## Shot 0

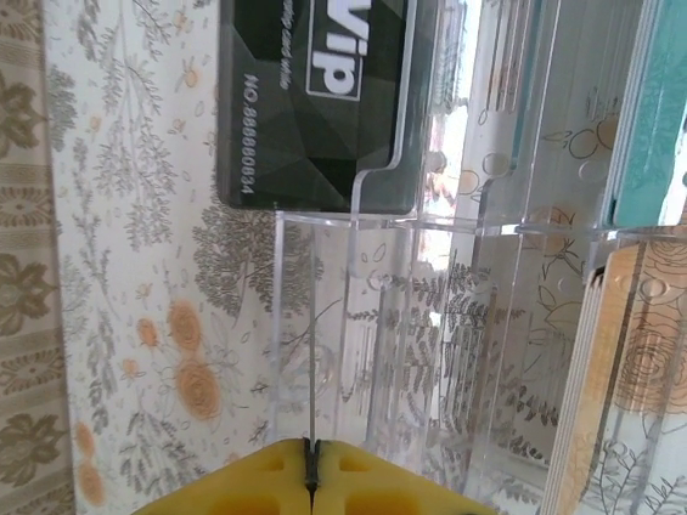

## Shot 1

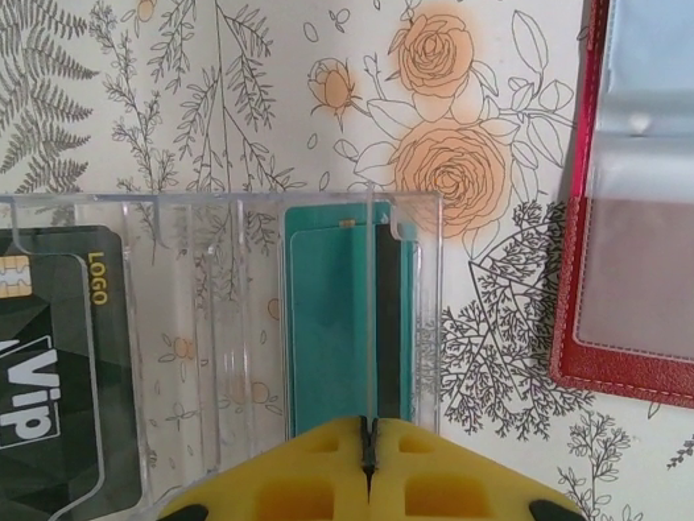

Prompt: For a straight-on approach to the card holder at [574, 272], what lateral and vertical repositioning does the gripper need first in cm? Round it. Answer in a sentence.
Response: Getting the TCP in line with the card holder at [574, 272] takes 6 cm right and 0 cm up.

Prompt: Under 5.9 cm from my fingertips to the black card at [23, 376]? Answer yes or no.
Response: No.

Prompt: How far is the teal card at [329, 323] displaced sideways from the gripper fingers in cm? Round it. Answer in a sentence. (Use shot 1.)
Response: Measured sideways from the fingers, the position of the teal card at [329, 323] is 1 cm left.

